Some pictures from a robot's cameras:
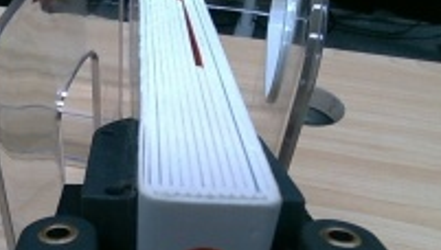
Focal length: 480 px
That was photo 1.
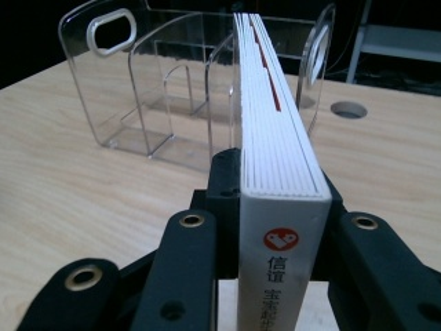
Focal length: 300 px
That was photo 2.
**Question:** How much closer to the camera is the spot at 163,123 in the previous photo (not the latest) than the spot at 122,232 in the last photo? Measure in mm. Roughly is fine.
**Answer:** 193

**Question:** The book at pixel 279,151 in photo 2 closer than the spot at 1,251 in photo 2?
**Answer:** Yes

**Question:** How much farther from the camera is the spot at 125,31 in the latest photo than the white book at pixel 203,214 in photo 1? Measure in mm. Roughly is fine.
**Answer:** 300

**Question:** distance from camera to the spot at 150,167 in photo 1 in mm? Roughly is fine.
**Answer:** 69

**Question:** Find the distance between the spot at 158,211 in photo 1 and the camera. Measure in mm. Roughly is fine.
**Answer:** 66

